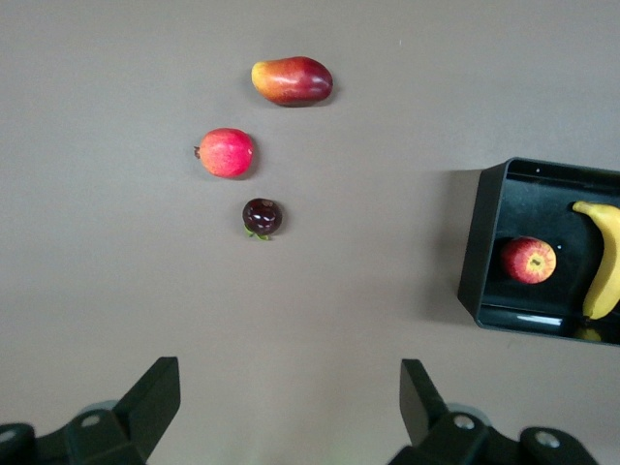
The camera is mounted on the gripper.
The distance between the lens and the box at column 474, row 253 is 57.7cm.
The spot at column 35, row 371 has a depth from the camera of 66.9cm.
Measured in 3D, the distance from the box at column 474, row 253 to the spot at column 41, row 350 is 75.9cm.
